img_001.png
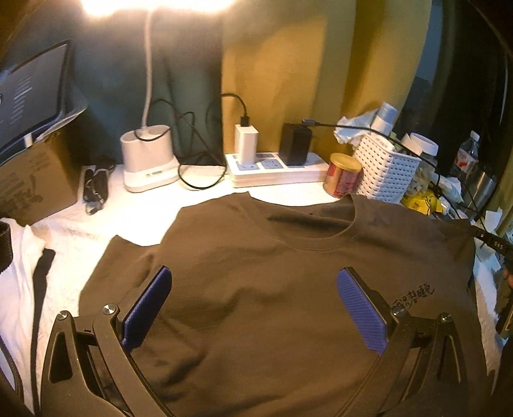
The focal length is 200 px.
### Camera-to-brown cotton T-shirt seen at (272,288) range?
roughly 0.179 m

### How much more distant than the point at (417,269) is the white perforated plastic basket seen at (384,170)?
roughly 0.048 m

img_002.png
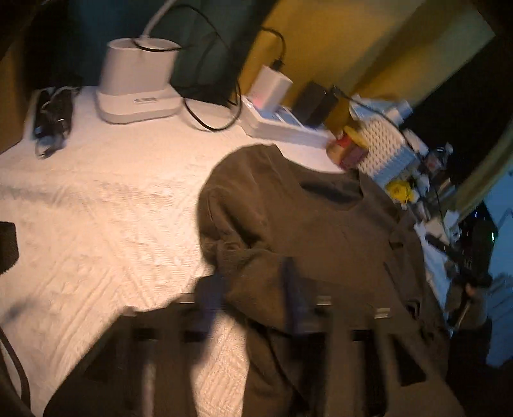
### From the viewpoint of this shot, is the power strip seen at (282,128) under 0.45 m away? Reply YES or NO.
YES

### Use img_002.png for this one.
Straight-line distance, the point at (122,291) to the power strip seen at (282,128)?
roughly 0.249 m

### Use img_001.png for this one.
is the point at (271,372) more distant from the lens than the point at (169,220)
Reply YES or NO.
NO

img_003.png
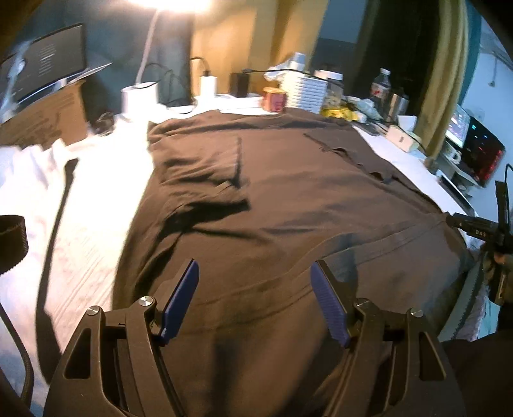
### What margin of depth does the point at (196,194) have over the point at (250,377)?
roughly 0.103 m

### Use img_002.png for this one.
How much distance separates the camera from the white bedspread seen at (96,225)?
roughly 0.096 m

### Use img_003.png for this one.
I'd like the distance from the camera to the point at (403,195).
roughly 0.270 m

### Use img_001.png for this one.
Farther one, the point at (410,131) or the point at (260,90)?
the point at (410,131)

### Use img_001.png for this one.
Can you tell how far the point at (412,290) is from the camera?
roughly 0.178 m

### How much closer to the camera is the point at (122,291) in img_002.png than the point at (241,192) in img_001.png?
0.184 m

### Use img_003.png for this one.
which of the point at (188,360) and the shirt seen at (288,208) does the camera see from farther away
the shirt seen at (288,208)

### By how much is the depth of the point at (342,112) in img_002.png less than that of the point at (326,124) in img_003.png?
0.110 m

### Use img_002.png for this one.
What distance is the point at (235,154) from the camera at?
roughly 0.180 m

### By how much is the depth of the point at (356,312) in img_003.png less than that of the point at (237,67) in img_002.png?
0.151 m

